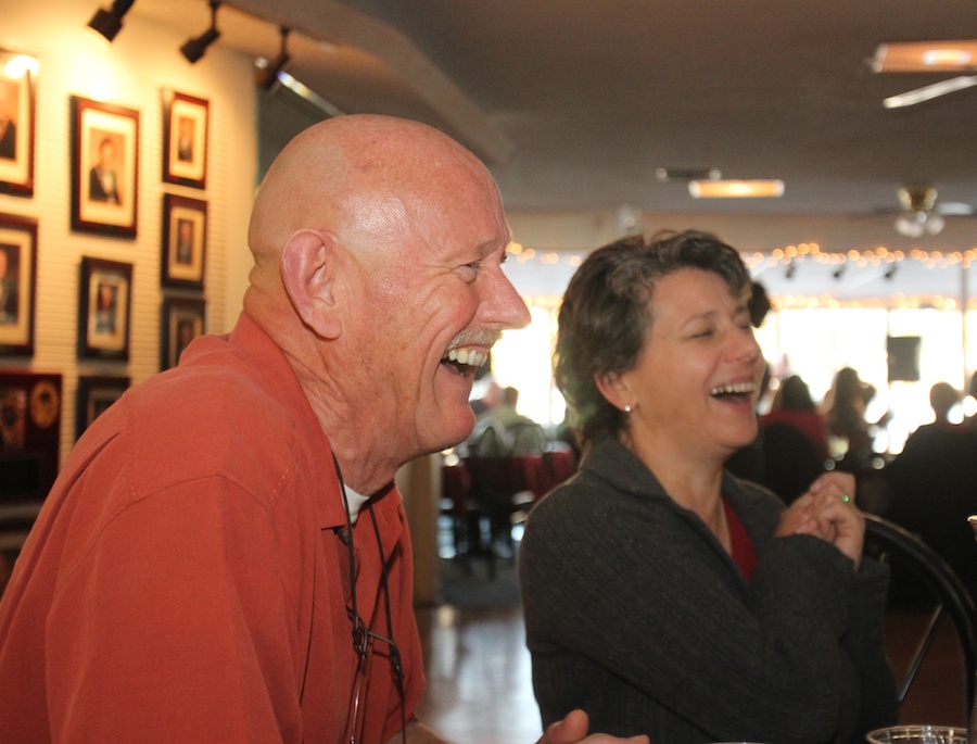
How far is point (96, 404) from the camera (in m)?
4.11
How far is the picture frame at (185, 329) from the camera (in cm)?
449.8
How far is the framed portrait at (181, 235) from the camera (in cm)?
451.6
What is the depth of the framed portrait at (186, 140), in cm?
450.8
